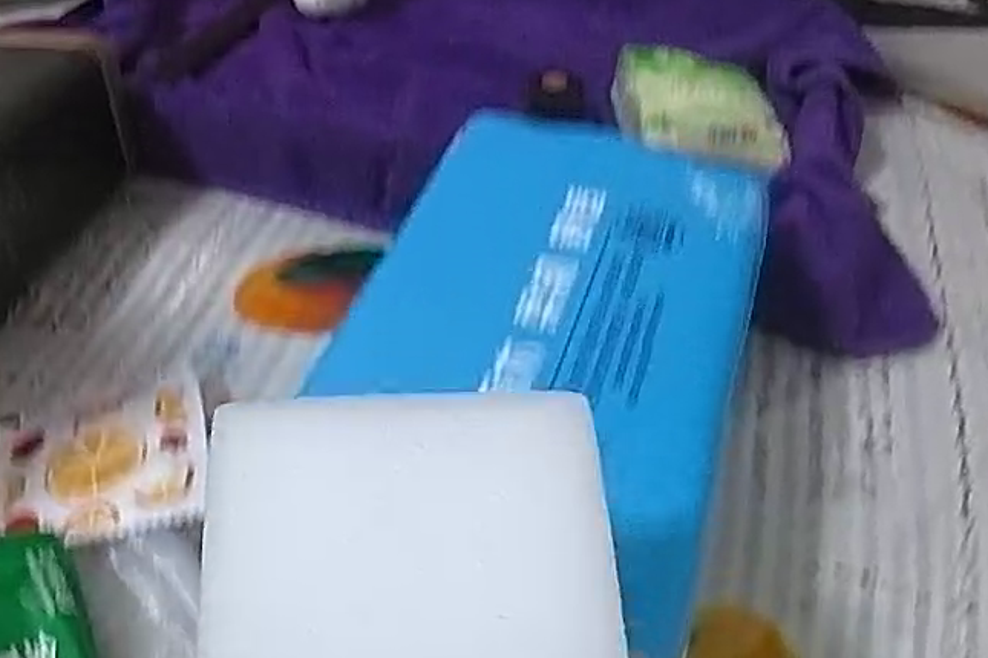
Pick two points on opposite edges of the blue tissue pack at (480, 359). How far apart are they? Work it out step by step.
Actual size ≈ 8.5 cm
Endpoints: (344, 319), (728, 432)
Size in the image = √((728 - 344)² + (432 - 319)²) = 400 px
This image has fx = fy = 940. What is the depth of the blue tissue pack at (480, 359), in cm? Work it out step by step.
Distance = focal length · actual size / size in the image = 940 · 8.5 / 400 = 20.0 cm
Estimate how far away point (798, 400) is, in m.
0.259
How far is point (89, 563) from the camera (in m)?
0.222
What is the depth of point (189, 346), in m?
0.282
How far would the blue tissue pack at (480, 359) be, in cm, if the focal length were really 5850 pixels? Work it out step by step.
Distance = focal length · actual size / size in the image = 5850 · 8.5 / 400 = 124.3 cm
